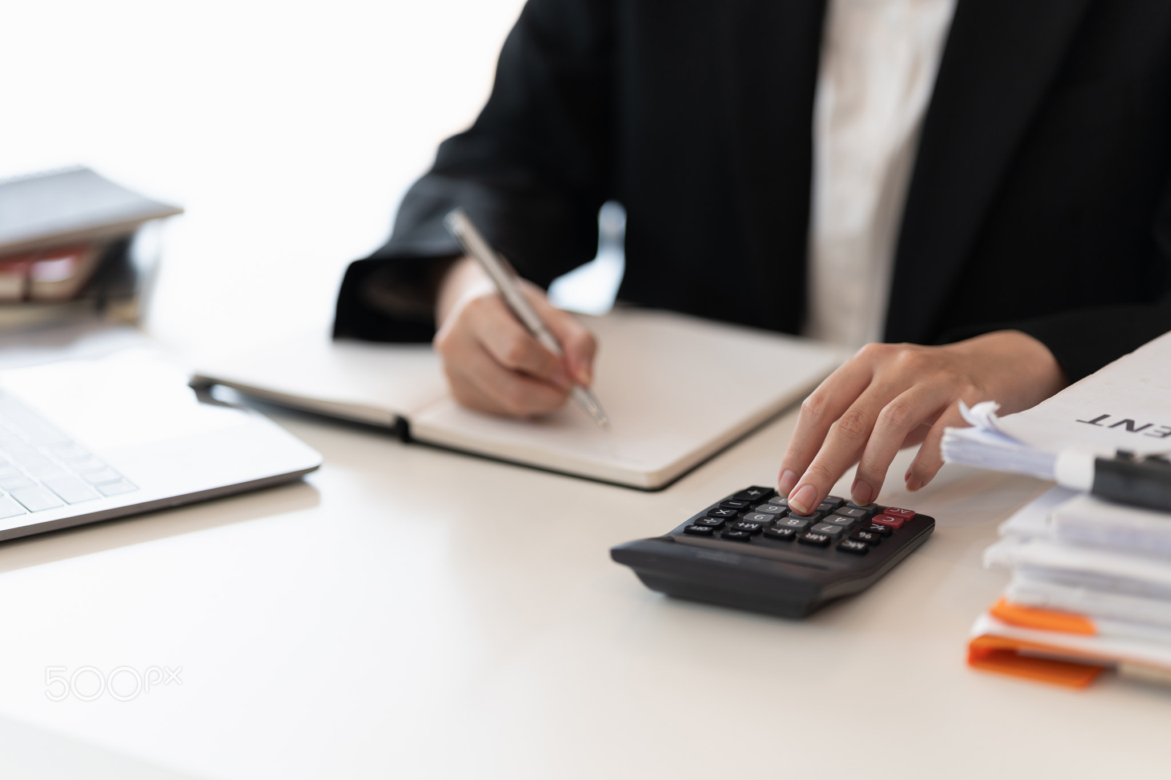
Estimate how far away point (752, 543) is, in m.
1.302
